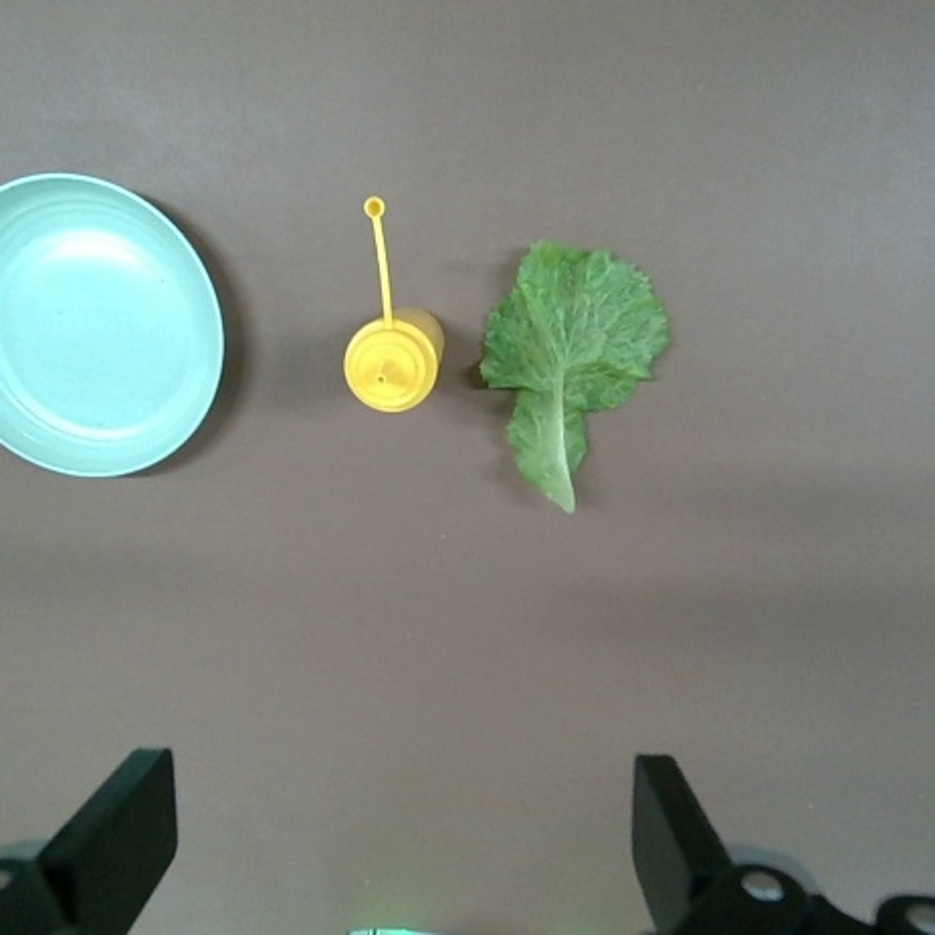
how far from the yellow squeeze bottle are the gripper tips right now About 0.258 m.
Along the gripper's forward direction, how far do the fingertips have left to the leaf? About 0.363 m.
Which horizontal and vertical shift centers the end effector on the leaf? 0.088 m right, 0.120 m up.
